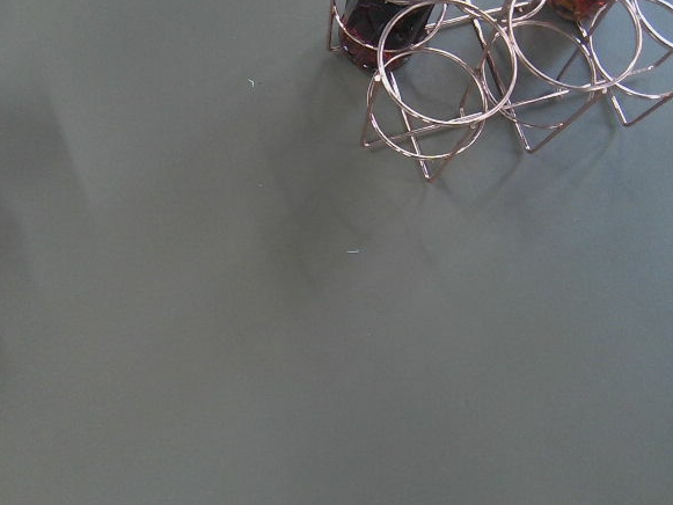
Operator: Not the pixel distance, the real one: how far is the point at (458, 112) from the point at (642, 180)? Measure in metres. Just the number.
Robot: 0.162
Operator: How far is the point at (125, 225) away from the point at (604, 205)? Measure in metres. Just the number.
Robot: 0.381
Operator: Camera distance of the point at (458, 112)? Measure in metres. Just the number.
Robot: 0.448
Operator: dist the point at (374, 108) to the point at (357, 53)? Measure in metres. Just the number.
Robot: 0.046
